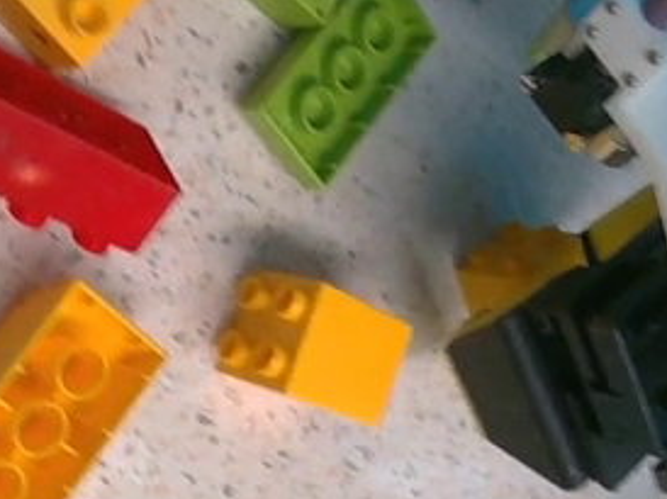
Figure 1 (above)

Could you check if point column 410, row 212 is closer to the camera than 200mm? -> No
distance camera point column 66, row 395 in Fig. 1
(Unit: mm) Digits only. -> 218
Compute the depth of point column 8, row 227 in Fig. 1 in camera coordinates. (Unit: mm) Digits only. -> 227
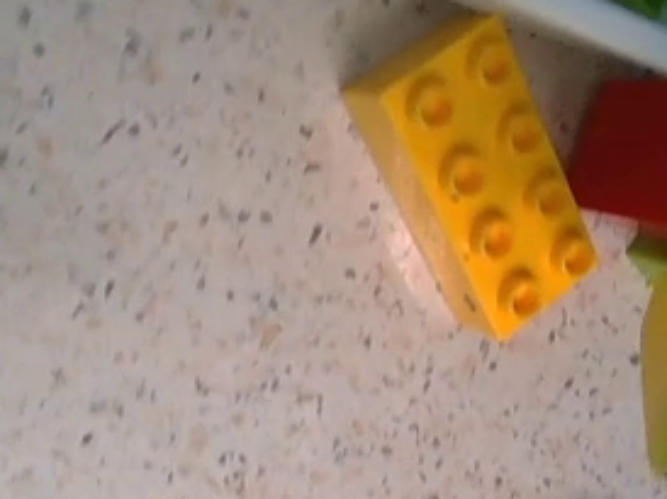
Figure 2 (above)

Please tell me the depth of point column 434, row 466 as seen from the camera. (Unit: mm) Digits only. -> 234
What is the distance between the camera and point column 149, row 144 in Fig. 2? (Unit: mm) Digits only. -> 191
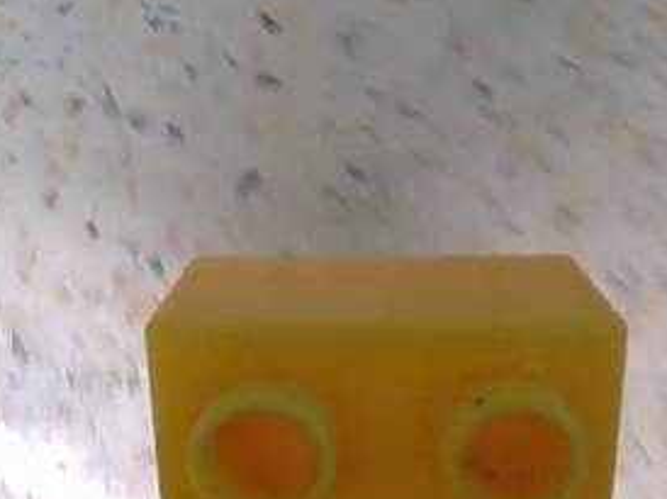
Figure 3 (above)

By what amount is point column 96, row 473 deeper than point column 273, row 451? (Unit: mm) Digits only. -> 80
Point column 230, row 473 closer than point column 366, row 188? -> Yes
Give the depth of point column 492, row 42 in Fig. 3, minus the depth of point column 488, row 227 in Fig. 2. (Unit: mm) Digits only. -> -65
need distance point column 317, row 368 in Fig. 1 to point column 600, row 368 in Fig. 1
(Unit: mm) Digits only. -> 74
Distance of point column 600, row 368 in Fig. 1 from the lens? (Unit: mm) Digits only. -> 238
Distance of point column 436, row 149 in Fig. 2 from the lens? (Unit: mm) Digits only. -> 196
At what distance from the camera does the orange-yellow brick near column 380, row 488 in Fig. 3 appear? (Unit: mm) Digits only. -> 65
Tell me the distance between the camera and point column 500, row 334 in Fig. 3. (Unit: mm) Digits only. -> 63
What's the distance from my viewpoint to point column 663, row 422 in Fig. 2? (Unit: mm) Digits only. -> 155
